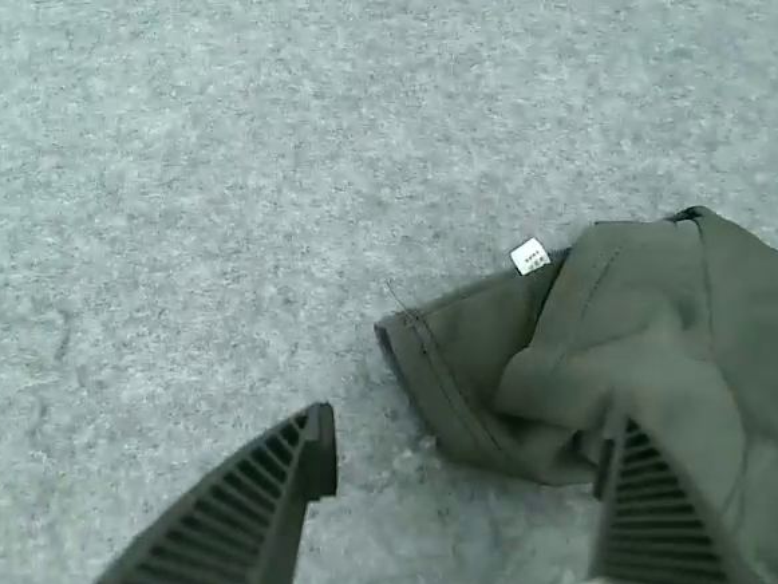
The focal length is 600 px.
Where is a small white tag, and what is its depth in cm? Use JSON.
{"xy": [529, 257], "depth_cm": 28.5}
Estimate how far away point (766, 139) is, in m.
0.318
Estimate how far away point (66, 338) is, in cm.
26.1
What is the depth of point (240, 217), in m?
0.287
